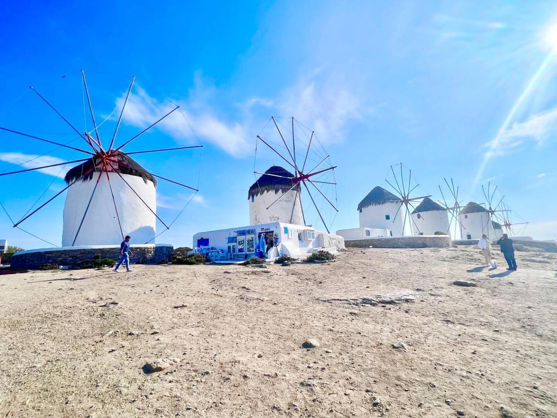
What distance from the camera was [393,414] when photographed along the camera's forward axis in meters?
2.90

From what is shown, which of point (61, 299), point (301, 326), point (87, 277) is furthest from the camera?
point (87, 277)

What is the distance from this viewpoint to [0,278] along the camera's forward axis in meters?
11.0

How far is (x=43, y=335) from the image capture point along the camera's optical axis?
4.68 metres

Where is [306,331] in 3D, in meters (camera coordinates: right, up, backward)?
(0.57, -2.45, -5.23)

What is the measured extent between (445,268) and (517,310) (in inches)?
287

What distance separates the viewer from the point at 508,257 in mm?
12312

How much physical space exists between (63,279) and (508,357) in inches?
539

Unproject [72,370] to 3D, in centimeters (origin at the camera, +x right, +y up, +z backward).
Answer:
(-283, -221, -359)

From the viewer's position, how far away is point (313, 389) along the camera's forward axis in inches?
131

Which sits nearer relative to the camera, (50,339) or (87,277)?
(50,339)

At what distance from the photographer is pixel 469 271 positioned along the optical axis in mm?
12312

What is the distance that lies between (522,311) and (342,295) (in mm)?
4493

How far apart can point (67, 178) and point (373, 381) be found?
90.3 ft

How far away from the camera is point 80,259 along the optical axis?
53.2 feet

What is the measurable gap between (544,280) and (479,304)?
561 centimetres

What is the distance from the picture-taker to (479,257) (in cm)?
1741

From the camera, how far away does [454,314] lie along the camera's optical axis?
648 centimetres

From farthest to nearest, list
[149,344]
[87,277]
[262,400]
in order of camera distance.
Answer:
[87,277]
[149,344]
[262,400]

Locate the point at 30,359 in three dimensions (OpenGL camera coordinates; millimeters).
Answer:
(-3639, -2207, -3854)

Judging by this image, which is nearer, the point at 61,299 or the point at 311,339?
the point at 311,339

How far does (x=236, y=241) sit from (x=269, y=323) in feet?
48.9

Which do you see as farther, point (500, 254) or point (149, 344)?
point (500, 254)
